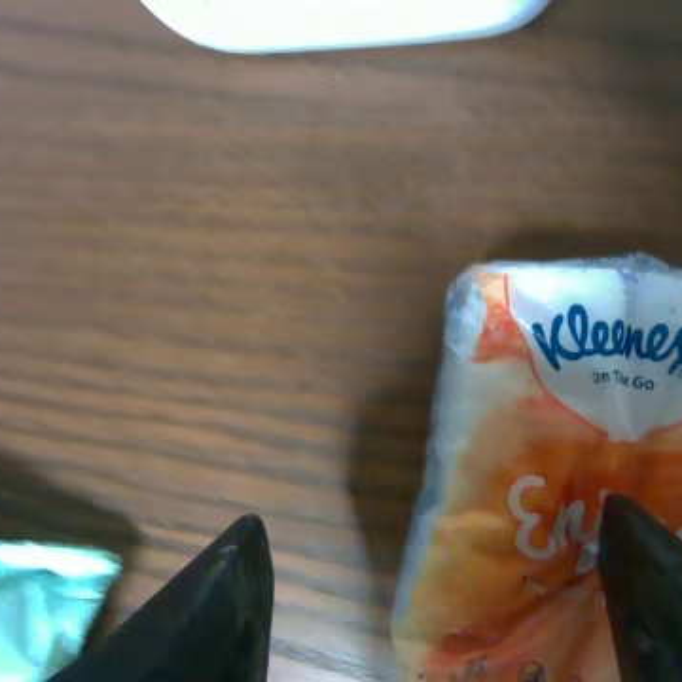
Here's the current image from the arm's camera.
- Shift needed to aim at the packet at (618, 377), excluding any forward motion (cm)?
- Right 2.9 cm / up 2.8 cm.
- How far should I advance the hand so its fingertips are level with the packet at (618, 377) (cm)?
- 0.8 cm.
